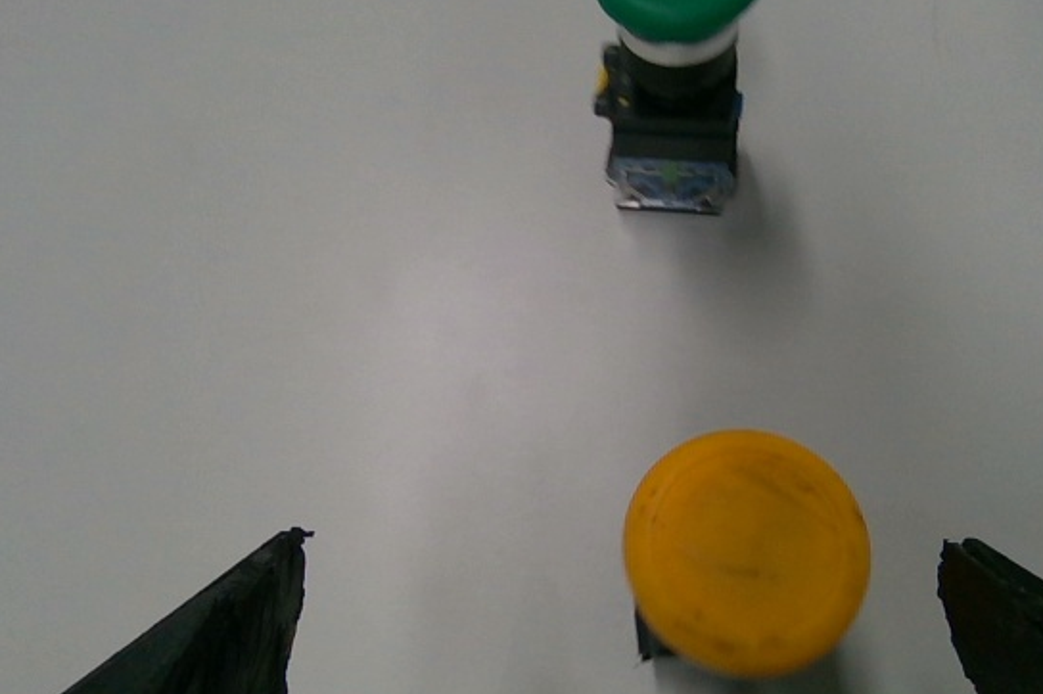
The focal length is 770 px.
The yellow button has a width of 0.038 meters.
